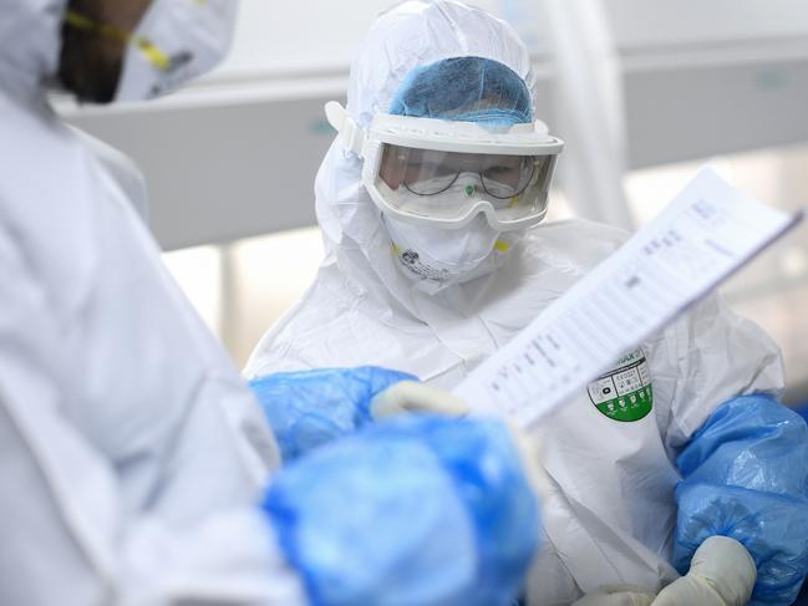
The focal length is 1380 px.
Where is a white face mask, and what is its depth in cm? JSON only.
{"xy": [443, 249], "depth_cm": 124.9}
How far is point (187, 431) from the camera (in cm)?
91.8
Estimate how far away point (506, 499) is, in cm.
84.6
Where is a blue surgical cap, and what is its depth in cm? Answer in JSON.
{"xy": [465, 92], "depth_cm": 123.8}
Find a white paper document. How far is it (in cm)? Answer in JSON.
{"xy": [626, 300], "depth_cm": 100.6}
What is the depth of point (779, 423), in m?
1.280
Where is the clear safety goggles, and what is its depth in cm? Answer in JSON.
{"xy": [453, 169], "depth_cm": 124.9}
